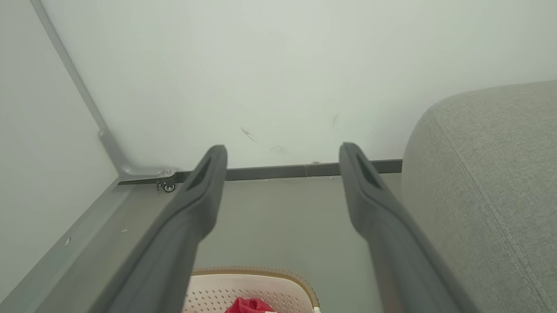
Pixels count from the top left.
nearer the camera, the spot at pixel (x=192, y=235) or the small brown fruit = not in view
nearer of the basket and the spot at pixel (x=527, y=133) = spot at pixel (x=527, y=133)
